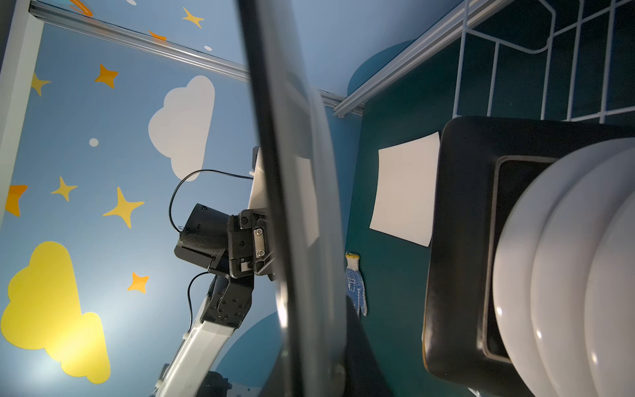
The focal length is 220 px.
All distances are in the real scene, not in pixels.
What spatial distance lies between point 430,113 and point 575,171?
376mm

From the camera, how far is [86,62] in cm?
61.9

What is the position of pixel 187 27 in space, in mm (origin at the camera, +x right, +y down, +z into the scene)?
(-342, -374, 575)

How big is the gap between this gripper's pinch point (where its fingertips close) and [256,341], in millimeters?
846

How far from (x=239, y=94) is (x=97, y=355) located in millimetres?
832

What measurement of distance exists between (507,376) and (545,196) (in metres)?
0.125

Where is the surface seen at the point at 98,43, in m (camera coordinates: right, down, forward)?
(-0.628, -0.365, 0.626)

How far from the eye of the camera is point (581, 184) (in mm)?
139

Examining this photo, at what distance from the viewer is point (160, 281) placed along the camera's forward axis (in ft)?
2.224

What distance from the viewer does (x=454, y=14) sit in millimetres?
362

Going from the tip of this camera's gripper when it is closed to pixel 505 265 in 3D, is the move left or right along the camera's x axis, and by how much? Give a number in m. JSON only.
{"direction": "right", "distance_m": 0.129}

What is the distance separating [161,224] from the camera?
678 millimetres

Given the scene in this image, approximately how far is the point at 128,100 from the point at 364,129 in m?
0.735

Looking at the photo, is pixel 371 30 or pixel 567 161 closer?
pixel 567 161

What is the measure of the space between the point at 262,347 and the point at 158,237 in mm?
491

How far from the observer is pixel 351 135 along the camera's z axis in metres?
0.840

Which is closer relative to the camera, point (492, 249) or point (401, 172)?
point (492, 249)

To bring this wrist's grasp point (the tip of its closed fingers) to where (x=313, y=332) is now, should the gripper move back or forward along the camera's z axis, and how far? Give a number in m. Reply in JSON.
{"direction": "back", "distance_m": 0.037}

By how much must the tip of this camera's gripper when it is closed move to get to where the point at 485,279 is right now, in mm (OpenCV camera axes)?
(123, 17, 69)

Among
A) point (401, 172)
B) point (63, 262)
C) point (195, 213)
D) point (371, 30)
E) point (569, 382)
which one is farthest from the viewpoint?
point (63, 262)

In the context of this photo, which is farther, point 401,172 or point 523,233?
point 401,172

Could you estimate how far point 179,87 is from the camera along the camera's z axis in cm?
68.9

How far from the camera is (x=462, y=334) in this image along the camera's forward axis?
167mm

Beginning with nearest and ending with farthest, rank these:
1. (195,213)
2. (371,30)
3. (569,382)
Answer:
(569,382), (195,213), (371,30)

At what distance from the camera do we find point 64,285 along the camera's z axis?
61.1 cm

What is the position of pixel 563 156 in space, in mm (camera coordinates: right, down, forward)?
(180, -17, 163)

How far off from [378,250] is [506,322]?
461 millimetres
